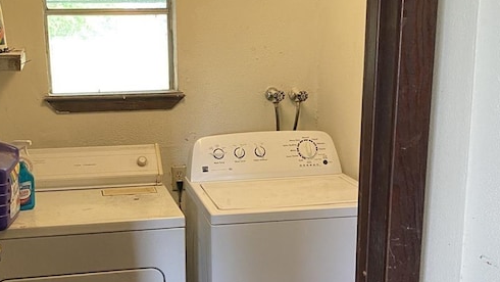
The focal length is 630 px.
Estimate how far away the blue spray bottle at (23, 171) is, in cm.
226.4
